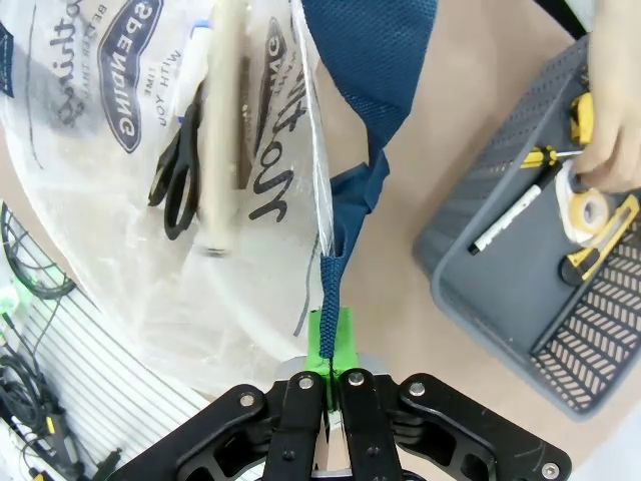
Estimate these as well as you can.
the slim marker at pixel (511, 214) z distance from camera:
314 millimeters
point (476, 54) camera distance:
321 millimeters
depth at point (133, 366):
538 millimeters
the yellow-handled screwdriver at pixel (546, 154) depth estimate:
303 millimeters
